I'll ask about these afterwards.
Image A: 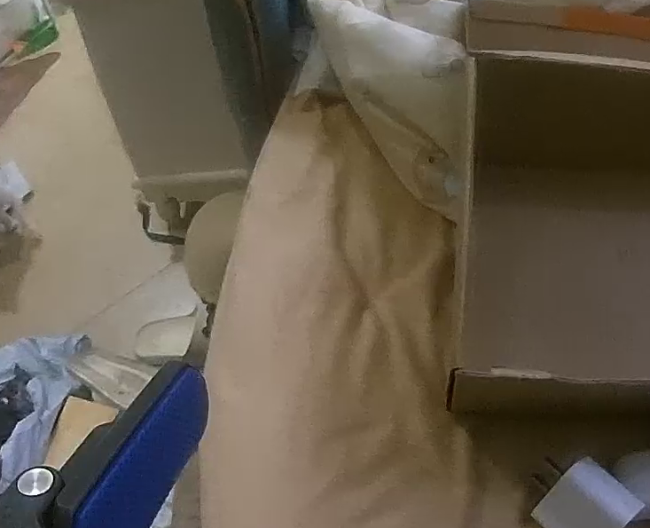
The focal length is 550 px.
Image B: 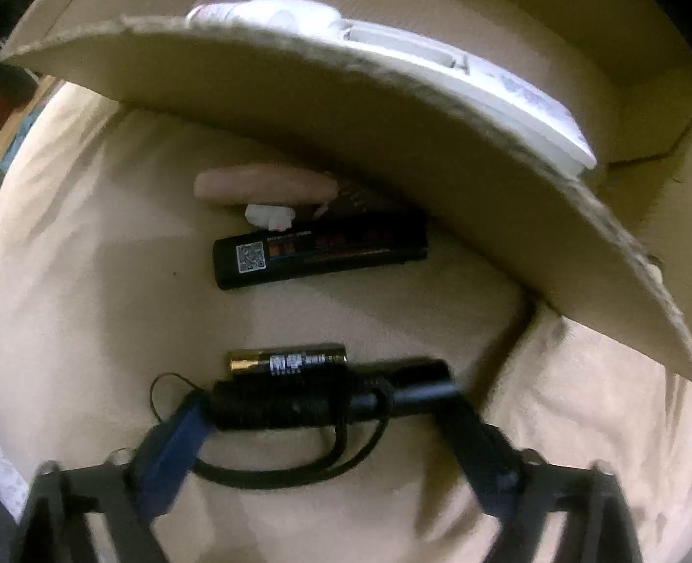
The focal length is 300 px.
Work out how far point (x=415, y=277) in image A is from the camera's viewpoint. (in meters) 0.376 m from the camera.
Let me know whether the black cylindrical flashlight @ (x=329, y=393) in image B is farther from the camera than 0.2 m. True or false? false
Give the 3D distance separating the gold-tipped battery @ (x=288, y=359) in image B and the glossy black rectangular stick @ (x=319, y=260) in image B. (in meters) Roughly 0.035 m.
